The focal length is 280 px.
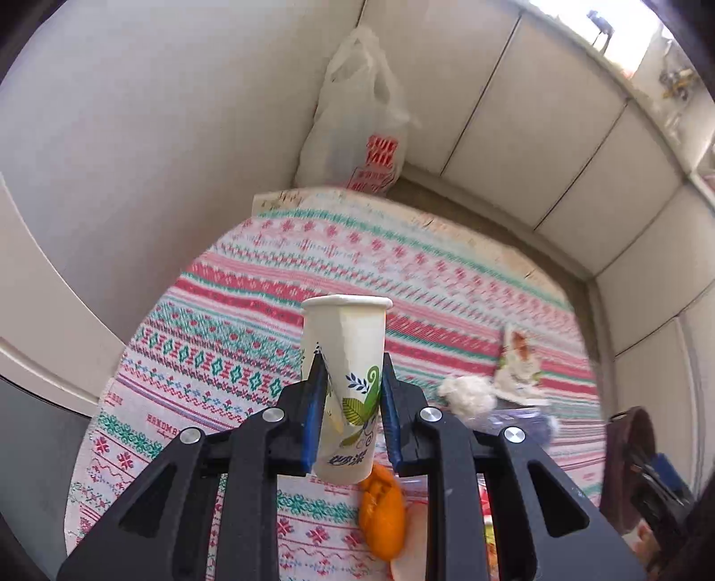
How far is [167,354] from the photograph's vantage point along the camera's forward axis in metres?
0.20

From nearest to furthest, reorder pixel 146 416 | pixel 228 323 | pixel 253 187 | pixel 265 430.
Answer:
pixel 265 430
pixel 146 416
pixel 228 323
pixel 253 187

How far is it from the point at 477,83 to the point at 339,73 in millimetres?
375

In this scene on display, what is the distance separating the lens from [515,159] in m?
0.65

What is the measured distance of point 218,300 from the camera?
9.55 inches

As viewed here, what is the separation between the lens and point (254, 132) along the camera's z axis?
1.394ft

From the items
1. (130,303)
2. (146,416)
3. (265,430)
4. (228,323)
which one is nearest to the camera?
(265,430)

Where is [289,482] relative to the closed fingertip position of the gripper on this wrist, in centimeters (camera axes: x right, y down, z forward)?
(-4.7, 10.7, 4.0)

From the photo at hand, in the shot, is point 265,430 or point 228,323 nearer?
point 265,430

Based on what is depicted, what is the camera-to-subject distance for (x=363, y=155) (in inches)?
24.17

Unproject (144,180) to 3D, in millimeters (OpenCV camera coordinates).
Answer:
(-254, -141, 243)

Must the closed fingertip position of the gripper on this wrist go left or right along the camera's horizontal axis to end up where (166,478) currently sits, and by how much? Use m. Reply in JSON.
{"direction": "left", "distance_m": 0.047}

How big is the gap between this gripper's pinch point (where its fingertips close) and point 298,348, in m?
0.11

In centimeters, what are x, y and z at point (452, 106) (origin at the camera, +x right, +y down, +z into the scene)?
(28.3, -53.3, 60.5)

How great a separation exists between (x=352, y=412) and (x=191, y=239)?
1.413ft

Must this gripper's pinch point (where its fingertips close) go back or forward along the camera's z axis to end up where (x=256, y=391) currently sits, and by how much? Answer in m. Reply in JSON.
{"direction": "forward", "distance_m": 0.074}

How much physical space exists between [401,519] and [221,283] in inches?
10.59

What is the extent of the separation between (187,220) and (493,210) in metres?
0.91

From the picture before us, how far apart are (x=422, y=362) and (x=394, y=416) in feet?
0.60

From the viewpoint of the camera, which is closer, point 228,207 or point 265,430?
point 265,430

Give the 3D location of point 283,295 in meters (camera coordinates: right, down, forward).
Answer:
(-0.066, 0.000, 0.260)

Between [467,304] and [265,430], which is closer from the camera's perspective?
[265,430]

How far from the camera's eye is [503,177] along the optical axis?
0.72 metres

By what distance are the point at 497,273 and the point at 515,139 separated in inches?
22.15

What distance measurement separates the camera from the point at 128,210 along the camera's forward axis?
0.24 m

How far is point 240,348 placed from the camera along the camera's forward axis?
220mm

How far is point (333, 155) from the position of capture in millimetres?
612
